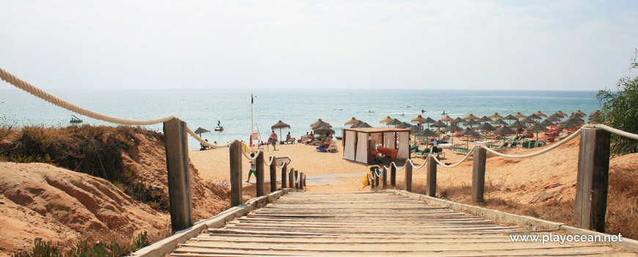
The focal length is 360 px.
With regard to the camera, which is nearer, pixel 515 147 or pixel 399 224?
pixel 399 224

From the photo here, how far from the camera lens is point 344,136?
79.4ft

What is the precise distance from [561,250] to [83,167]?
701 centimetres

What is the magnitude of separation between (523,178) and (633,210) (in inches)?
227

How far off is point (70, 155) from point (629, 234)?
24.9ft

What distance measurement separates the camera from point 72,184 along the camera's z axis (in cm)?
444

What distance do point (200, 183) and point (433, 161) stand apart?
18.0 ft

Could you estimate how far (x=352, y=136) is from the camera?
23156mm

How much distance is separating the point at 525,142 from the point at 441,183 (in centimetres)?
1586

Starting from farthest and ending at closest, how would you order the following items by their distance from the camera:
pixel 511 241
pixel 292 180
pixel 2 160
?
pixel 292 180, pixel 2 160, pixel 511 241

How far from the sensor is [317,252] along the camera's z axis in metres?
2.55

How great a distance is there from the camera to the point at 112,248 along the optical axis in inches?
90.6

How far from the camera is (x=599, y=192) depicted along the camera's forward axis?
3.23m

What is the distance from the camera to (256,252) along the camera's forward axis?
98.3 inches

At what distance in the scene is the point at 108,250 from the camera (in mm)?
2287

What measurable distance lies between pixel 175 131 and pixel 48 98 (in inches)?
41.7

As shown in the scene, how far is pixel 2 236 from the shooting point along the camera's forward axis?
2.81 metres

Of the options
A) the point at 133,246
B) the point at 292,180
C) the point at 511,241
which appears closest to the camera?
the point at 133,246

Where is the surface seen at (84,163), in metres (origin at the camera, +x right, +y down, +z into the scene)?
(-4.18, 0.62, 6.36)

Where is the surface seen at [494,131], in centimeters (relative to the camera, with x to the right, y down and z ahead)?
(1368, 26, 2777)

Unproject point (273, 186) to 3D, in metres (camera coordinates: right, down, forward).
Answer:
(-0.93, 1.18, 7.21)

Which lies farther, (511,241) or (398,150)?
(398,150)

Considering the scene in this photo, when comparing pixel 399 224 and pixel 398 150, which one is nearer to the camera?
pixel 399 224
